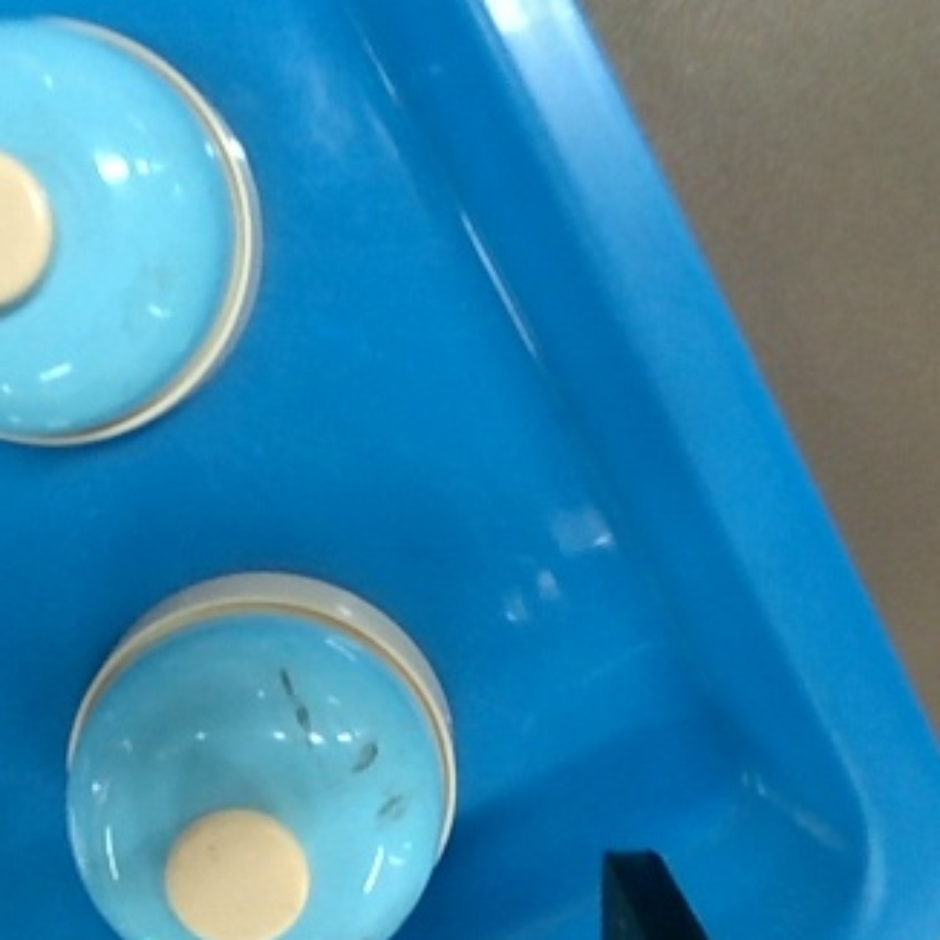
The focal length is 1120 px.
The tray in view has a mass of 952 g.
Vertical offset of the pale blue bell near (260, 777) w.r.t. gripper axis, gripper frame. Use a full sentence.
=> In the wrist view, the vertical jog that puts the tool tip in line with the pale blue bell near (260, 777) is 0.7 inches up.
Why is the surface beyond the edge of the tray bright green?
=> The surface beyond the edge of the tray is brownish, not bright green.
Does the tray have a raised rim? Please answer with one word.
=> Yes
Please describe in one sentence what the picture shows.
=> The picture shows a blue tray on a brownish surface, holding two round, glossy, light blue objects with cream-coloured knobs, with a dark object at the bottom edge.
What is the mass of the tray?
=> The mass of the tray is 952 g.
